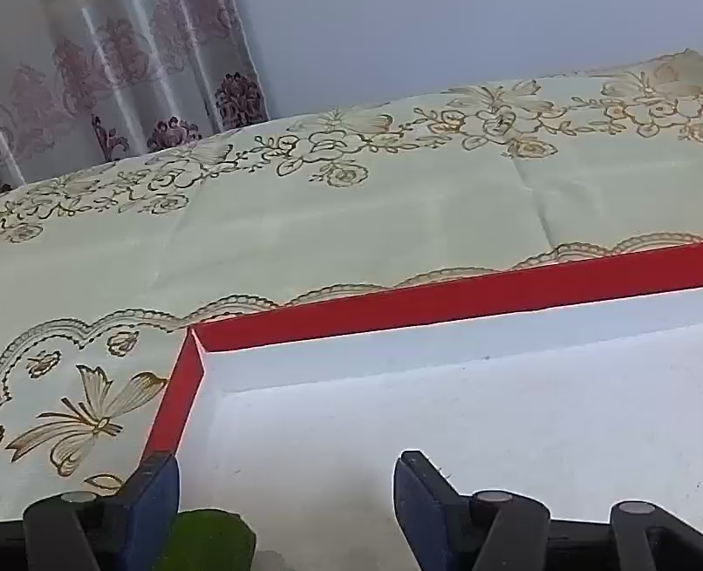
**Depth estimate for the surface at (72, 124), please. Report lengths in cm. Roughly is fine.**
91 centimetres

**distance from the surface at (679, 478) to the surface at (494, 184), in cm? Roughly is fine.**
21 centimetres

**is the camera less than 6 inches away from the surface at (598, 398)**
no

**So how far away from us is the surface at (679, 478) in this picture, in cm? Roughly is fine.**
18 centimetres

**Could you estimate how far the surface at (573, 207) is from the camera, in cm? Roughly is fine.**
33 centimetres

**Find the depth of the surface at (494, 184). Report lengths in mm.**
360 millimetres

